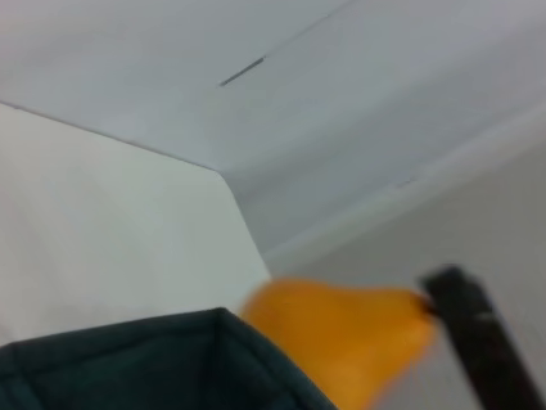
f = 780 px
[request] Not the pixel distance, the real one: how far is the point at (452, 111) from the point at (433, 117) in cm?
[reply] roughly 3.1 centimetres
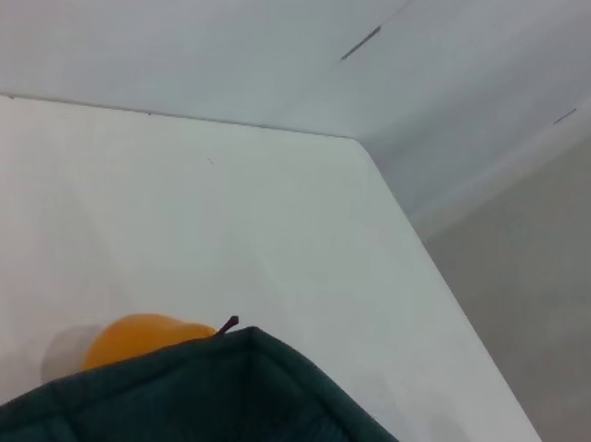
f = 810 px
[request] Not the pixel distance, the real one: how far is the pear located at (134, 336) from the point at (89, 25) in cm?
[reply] roughly 20.1 centimetres
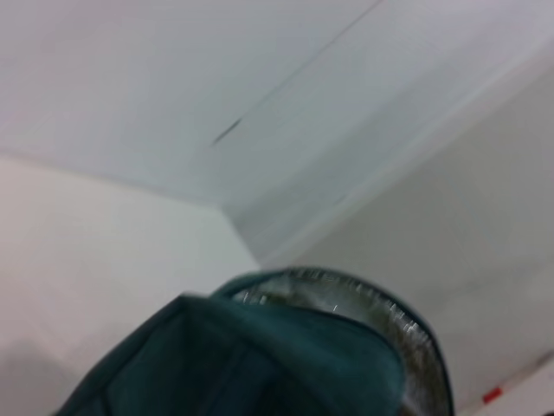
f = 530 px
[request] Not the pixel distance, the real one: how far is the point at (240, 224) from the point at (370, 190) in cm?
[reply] roughly 54.0 centimetres
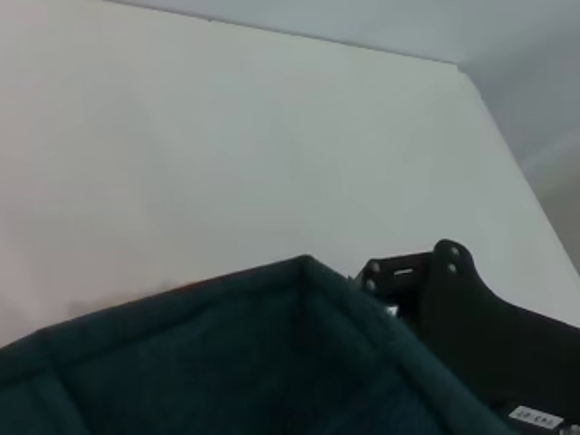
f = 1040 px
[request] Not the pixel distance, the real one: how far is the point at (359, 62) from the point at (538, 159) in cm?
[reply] roughly 72.7 centimetres
